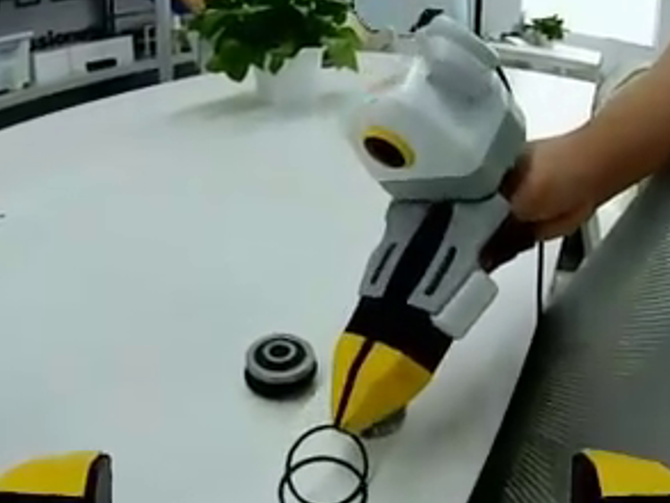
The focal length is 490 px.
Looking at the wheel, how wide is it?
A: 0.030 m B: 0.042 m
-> B: 0.042 m
